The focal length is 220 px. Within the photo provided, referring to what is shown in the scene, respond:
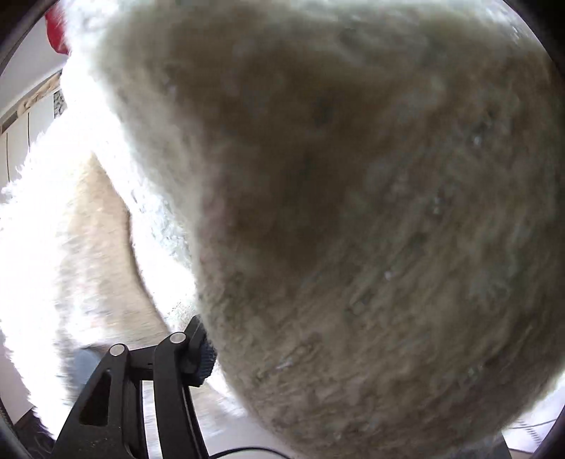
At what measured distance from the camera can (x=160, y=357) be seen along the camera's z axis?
0.06 m

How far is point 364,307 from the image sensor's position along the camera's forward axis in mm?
45

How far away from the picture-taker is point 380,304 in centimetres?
4.3

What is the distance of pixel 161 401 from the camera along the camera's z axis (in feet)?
0.14

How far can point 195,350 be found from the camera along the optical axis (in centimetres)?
7.1

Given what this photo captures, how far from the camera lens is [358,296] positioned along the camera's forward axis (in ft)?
0.15

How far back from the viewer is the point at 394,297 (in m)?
0.04

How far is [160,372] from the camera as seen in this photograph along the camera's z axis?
0.182 feet
